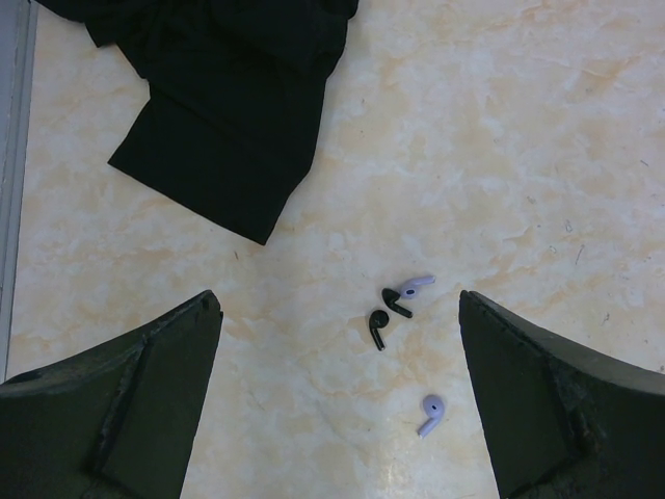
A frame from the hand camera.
<question>Does the TCP fall short of the black cloth seen at 222,135 after 0.4 metres along its heading?</question>
<answer>No</answer>
<question>How far do I shift left or right to line up with the earbud seen at 432,404 (m)?</question>
<answer>My estimate is 0.074 metres right.</answer>
<question>how far till the fingertips are even with the earbud seen at 432,404
(Unit: m)</question>
<answer>0.032 metres ahead.</answer>
<question>My fingers vs the black cloth seen at 222,135: how far apart, left to right (m)?</question>
<answer>My estimate is 0.108 metres left.</answer>
